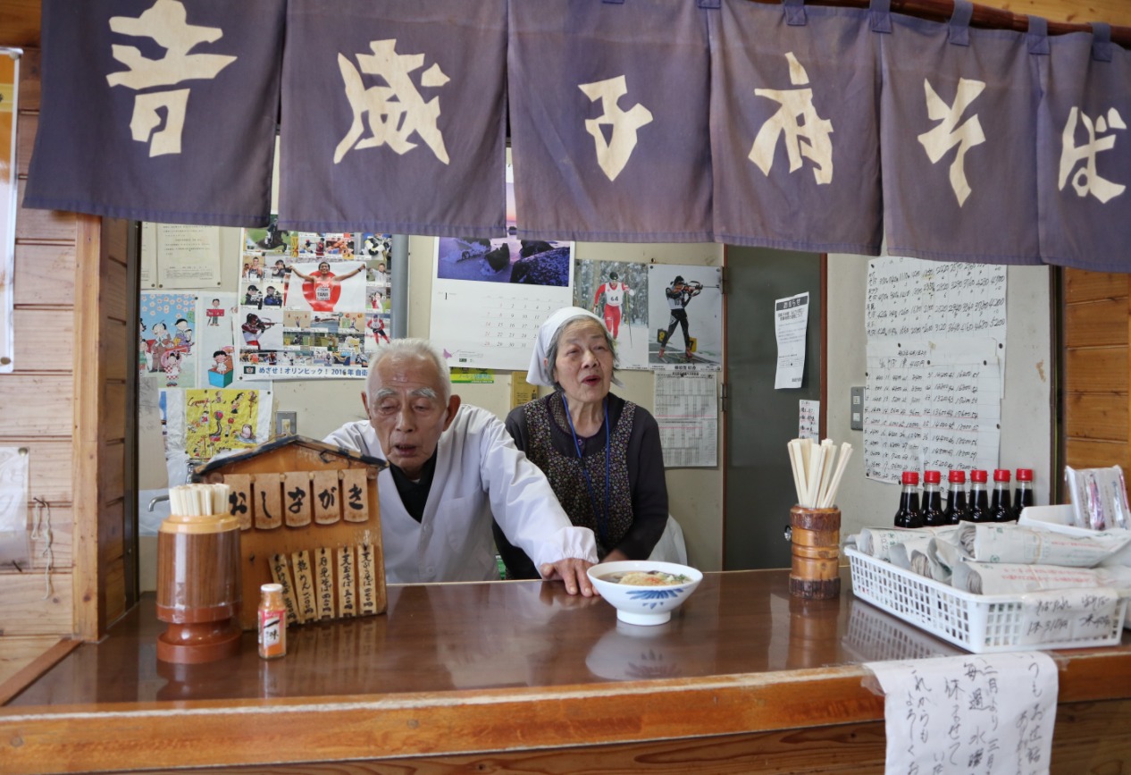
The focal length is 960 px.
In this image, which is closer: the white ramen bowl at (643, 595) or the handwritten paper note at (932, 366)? The white ramen bowl.
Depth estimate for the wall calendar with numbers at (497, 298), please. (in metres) Around 3.025 m.
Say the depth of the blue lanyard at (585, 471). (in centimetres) Around 230.8 cm.
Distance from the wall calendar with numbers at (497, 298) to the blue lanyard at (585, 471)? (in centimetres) Around 90.4 cm.
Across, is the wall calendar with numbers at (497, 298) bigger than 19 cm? Yes.
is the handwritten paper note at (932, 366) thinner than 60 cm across Yes.
